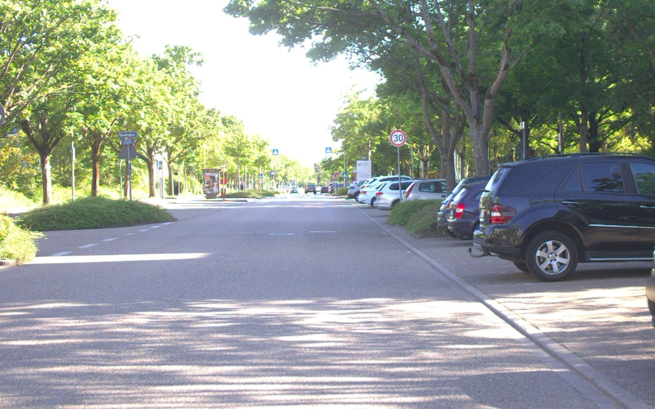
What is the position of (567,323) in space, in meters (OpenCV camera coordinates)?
(2.45, 1.20, 12.45)

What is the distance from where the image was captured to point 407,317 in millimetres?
13416

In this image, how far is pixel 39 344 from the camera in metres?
11.2

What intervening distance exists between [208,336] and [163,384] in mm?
2825

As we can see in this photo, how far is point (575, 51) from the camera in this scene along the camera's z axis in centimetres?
3990

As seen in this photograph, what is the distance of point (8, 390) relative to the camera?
8.75 meters

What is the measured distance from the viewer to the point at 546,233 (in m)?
17.3

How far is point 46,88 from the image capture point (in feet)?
164

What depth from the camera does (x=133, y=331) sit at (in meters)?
12.3

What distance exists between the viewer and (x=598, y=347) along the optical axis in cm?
1073

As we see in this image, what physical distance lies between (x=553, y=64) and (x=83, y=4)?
16327mm

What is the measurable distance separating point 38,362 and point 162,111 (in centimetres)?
6328

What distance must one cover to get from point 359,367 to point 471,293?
21.0ft

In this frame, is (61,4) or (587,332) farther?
(61,4)

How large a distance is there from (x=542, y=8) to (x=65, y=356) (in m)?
20.6

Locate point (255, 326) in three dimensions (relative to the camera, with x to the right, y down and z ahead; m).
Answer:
(-0.74, 1.25, 12.60)

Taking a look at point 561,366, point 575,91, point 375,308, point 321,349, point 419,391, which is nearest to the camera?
point 419,391

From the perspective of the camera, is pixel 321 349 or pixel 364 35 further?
pixel 364 35

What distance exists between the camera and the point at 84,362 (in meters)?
10.3

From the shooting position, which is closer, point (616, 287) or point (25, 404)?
point (25, 404)

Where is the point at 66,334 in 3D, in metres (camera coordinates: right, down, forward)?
(-2.53, 1.25, 11.89)

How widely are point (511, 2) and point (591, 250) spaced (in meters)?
15.9

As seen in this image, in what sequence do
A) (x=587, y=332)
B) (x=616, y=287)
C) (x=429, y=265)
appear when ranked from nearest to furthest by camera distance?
(x=587, y=332), (x=616, y=287), (x=429, y=265)
